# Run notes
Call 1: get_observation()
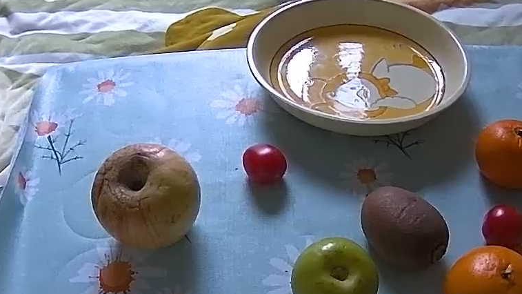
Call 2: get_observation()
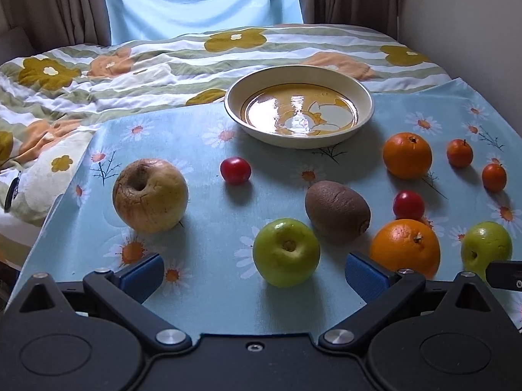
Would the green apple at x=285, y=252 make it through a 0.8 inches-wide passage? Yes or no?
no

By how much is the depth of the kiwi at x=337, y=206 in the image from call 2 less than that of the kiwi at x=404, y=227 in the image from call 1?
3.3 inches

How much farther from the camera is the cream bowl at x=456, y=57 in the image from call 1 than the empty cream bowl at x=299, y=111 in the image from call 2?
2.4 inches

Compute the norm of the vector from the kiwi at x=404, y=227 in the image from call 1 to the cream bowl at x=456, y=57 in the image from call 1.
8.2 inches

